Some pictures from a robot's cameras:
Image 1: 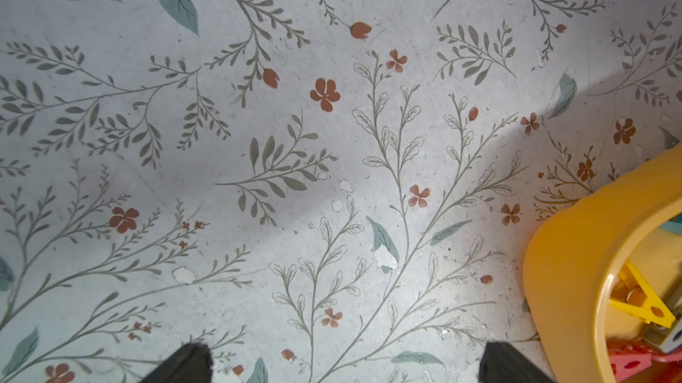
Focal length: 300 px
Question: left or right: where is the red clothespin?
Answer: right

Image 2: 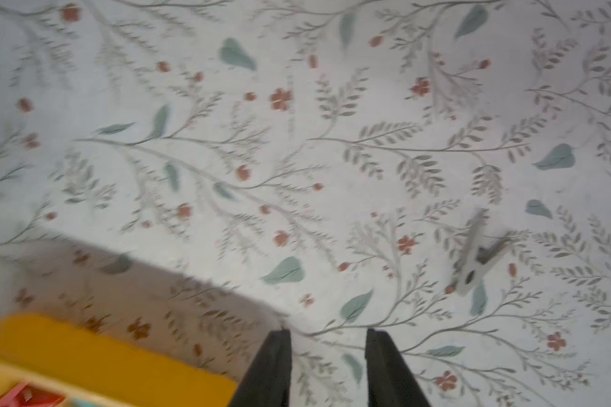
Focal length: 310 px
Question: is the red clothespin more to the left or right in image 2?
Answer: left

